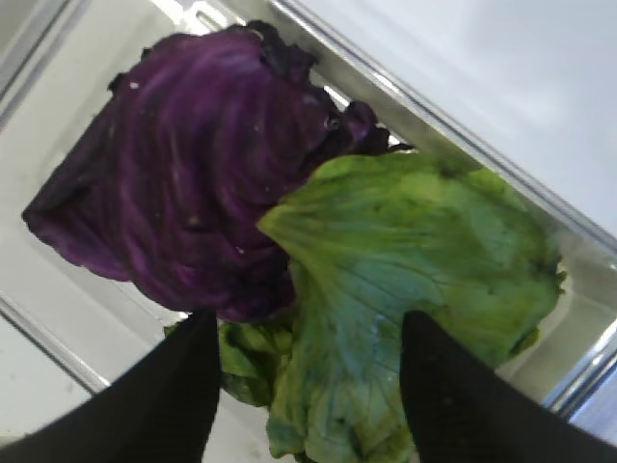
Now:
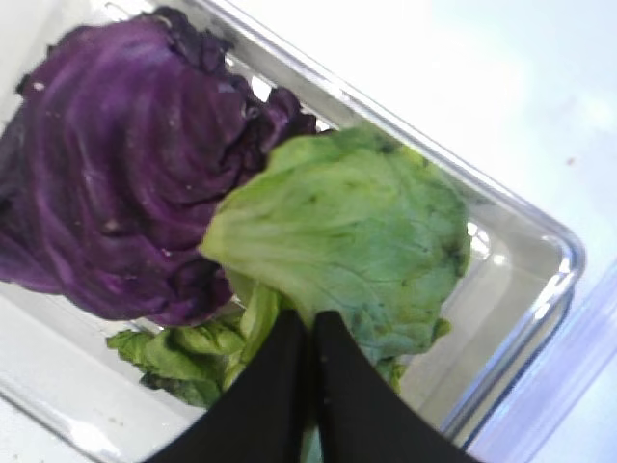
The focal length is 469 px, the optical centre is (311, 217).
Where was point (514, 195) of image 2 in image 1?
[582, 224]
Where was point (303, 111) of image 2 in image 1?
[377, 125]
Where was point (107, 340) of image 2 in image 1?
[164, 329]
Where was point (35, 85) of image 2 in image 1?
[130, 84]
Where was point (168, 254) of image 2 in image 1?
[241, 252]
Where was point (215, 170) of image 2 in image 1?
[294, 175]
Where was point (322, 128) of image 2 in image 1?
[394, 143]
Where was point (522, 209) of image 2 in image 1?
[590, 239]
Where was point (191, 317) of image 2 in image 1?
[253, 315]
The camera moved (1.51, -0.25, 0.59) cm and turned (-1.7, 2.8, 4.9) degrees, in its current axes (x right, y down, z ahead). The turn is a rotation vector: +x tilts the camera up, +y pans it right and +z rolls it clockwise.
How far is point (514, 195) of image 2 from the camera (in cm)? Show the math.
In image 1: (582, 224)
Lens distortion: small
Corrected for the turn = (582, 224) rotated by (1.7, -2.8, -4.9) degrees = (551, 188)
Disparity in x = 551 - 514 = 37 px
Pixels from centre = 551 - 311 = 240 px
Depth = (focal length * move right - pixels from centre * move ahead) / disparity = (469 * 1.51 - 240 * 0.59) / 37 = (708.19 - 141.6) / 37 = 566.59 / 37 = 15.3 cm
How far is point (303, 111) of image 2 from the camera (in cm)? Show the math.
In image 1: (377, 125)
Lens distortion: small
Corrected for the turn = (377, 125) rotated by (1.7, -2.8, -4.9) degrees = (345, 107)
Disparity in x = 345 - 303 = 42 px
Pixels from centre = 345 - 311 = 34 px
Depth = (focal length * move right - pixels from centre * move ahead) / disparity = (469 * 1.51 - 34 * 0.59) / 42 = (708.19 - 20.06) / 42 = 688.13 / 42 = 16.4 cm
